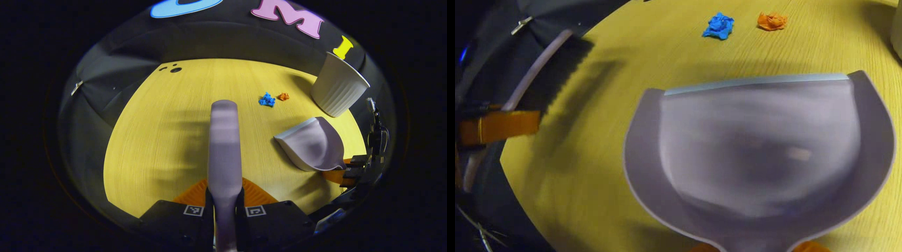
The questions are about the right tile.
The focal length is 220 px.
What's the range from the camera to the dustpan at column 759, row 153? In cm, please. Leave out the unit.
15.2
Quick one: the spot at column 736, row 98 nearer the lens than the spot at column 804, row 195? Reply YES or NO.
NO
Estimate how far from the lens the spot at column 879, row 65 is. In cm, please. Leave out the unit.
15.5
Quick check: how far is the dustpan at column 759, row 153 from the spot at column 736, row 98? In cm, please. Leave out the unit.
5.8
Depth estimate for the spot at column 808, row 50, please. In cm, please. Leave out the unit.
20.3
From the camera, how far is the spot at column 899, row 159? In cm, please. Leave out the unit.
10.3
